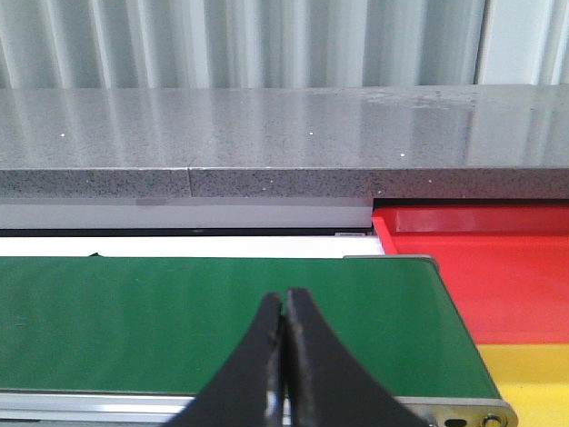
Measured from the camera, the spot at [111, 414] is 25.3 cm away.
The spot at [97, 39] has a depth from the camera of 96.6 cm.
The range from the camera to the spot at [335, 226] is 56.7 cm.
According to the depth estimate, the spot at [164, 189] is 54.3 cm from the camera.
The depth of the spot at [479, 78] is 96.1 cm.
